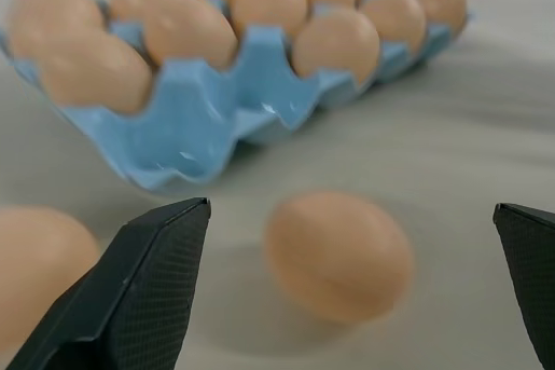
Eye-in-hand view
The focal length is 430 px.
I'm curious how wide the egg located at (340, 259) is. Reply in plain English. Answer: Measured across, the egg located at (340, 259) comes to 5 cm.
